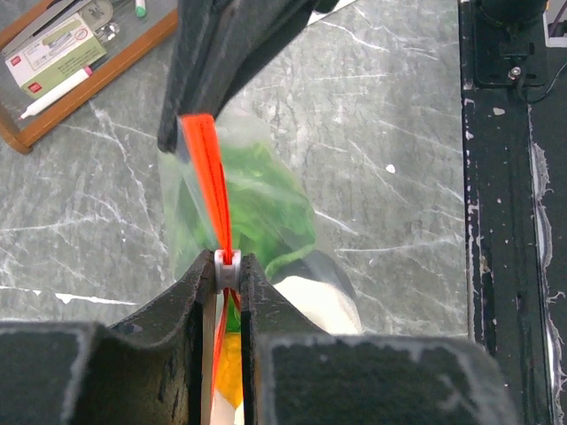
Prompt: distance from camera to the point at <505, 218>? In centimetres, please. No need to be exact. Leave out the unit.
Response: 39

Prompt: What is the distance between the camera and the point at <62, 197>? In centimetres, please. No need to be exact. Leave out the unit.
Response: 44

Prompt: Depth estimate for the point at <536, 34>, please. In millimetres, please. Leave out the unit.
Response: 443

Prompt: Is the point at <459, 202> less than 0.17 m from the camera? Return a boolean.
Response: false

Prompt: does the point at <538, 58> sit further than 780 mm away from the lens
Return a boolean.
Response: false

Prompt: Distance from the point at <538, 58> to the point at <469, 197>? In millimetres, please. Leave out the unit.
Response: 174

